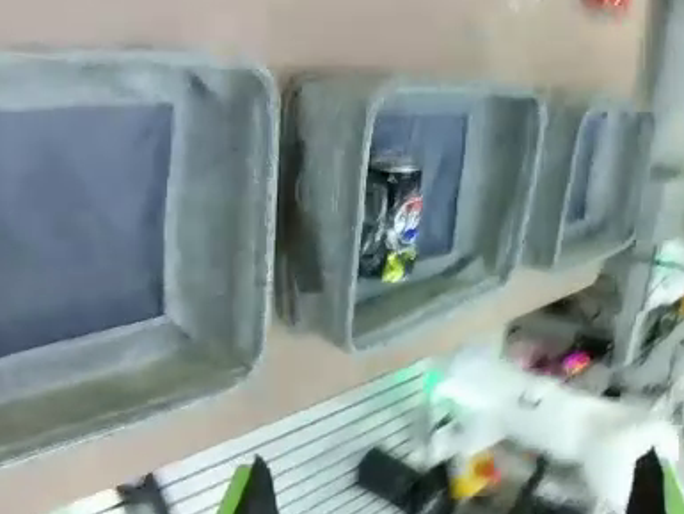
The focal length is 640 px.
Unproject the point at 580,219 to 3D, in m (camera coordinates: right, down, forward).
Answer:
(0.367, -0.062, 0.953)

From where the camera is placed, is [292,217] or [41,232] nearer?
[41,232]

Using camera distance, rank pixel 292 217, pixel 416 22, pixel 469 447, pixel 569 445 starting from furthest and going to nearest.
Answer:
1. pixel 469 447
2. pixel 569 445
3. pixel 416 22
4. pixel 292 217

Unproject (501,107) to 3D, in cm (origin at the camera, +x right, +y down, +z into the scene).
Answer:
(16.9, -16.3, 66.7)

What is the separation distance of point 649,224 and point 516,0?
4.699 feet

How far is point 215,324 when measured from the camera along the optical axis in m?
0.481

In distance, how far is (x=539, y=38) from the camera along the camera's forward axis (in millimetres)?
740

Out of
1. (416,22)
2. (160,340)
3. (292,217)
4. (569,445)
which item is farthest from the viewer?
(569,445)

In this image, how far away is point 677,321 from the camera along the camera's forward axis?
84.11 inches

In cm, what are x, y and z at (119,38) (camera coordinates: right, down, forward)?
(-14.8, -14.5, 39.4)

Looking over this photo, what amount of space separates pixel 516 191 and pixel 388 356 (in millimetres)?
229

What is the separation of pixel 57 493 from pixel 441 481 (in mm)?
855

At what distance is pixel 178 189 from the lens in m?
0.453

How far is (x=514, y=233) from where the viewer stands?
0.694 meters

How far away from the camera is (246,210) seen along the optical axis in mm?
439

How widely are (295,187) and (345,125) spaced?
73mm

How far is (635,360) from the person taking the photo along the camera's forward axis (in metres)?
1.998

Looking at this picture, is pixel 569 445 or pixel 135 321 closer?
pixel 135 321

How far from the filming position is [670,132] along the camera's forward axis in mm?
3383

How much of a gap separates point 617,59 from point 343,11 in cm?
58.9

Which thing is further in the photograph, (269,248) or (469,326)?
(469,326)

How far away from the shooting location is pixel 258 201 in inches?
16.89

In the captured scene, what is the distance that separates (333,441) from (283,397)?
0.339 meters
